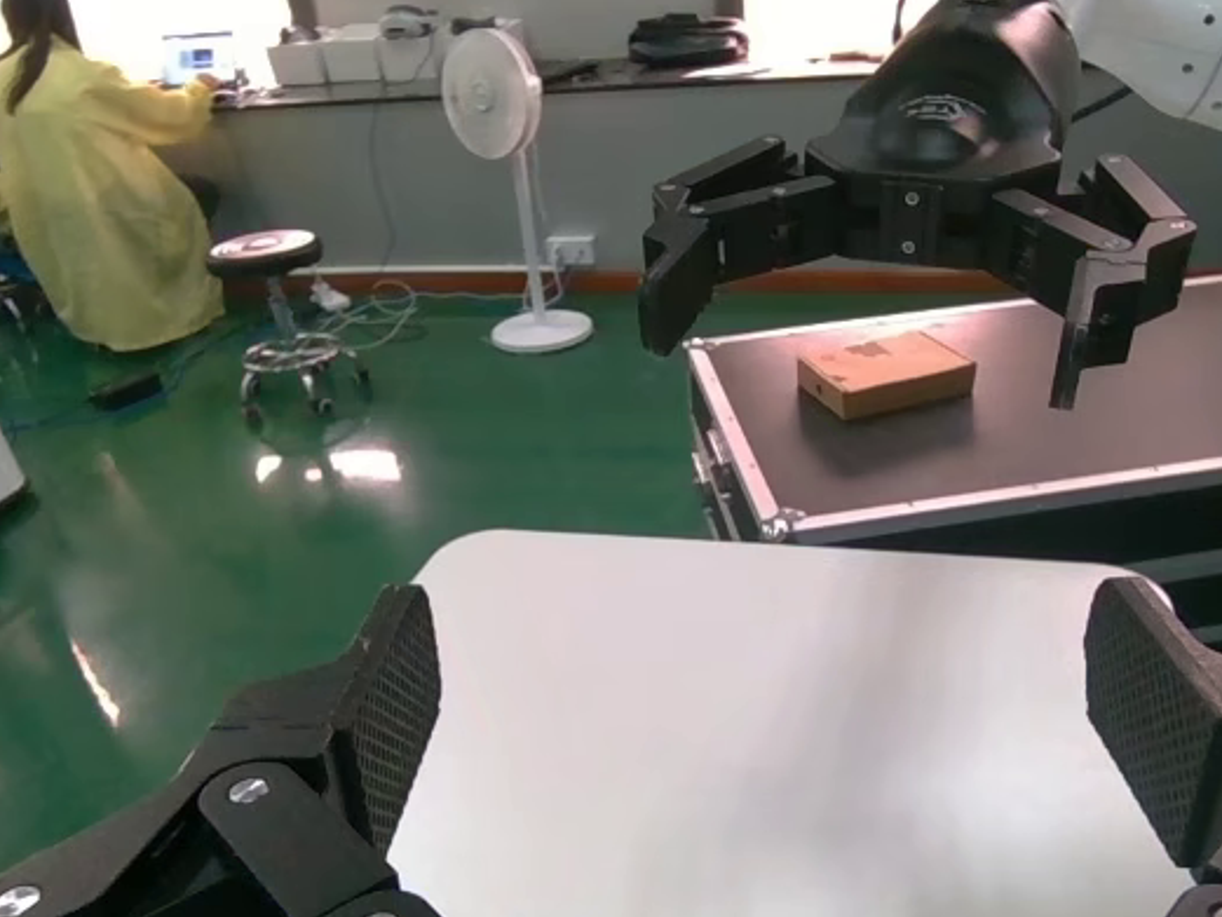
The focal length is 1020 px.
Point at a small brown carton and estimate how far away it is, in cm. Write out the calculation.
Pixel: (885, 374)
Edge pixels: (806, 391), (969, 359)
Span in pixels = √((969 - 806)² + (391 - 359)²) = 166 px
True span ≈ 26.2 cm
Distance from the camera = focal length · true span / span in pixels = 1020 · 26.2 / 166 = 161.0 cm
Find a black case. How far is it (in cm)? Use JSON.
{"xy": [1152, 430], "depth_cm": 150.7}
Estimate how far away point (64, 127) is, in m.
2.990
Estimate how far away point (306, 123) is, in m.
3.595
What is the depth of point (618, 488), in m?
2.556
